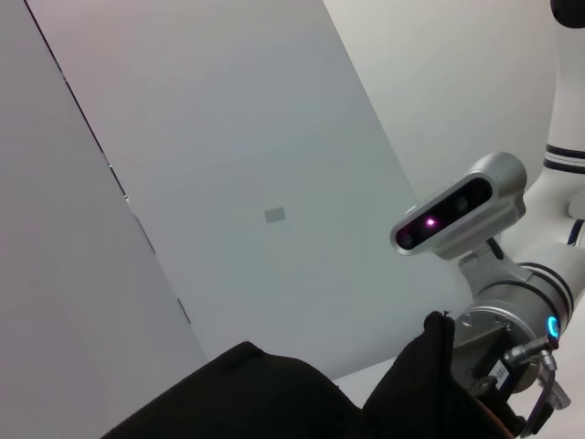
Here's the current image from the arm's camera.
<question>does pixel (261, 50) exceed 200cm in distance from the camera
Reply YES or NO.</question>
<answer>NO.</answer>
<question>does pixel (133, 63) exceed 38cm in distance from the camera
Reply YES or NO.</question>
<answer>YES.</answer>
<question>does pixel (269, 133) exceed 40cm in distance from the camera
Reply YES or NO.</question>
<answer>YES.</answer>
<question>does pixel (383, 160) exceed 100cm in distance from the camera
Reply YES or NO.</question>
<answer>NO.</answer>
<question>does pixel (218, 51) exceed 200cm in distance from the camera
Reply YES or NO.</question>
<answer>NO.</answer>
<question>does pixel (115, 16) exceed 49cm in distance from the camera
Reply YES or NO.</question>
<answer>YES.</answer>
